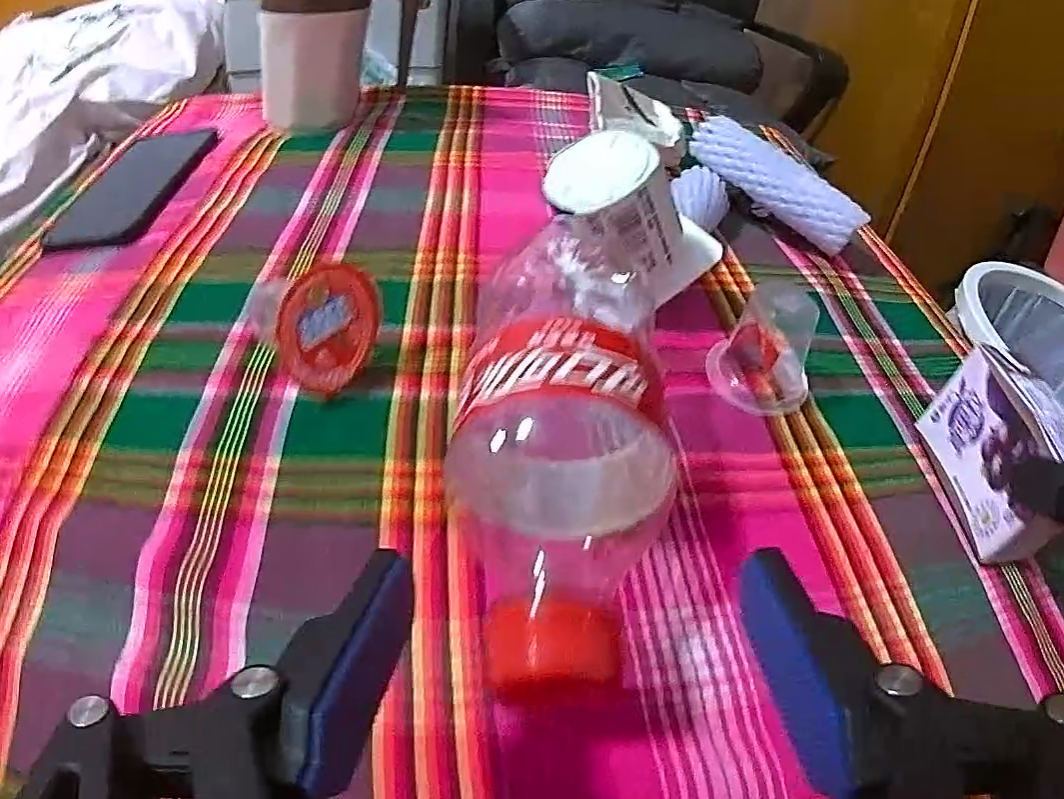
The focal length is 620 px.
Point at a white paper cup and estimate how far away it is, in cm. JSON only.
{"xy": [613, 181], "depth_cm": 22.2}
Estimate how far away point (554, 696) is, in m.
0.132
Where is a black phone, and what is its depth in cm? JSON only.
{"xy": [114, 212], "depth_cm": 27.6}
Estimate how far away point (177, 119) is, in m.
0.394
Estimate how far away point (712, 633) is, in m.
0.163
